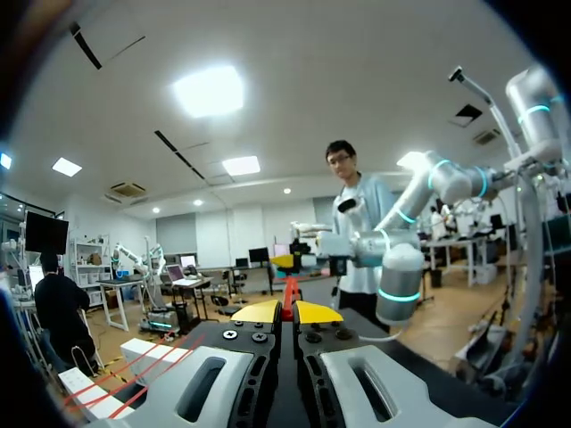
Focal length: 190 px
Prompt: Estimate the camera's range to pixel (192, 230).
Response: About 475.2 cm

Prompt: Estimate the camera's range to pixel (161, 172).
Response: About 272.9 cm

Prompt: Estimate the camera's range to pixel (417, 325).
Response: About 148.9 cm

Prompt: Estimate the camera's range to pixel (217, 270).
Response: About 451.7 cm

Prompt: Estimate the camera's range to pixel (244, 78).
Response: About 138.2 cm

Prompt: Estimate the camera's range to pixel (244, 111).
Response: About 187.0 cm

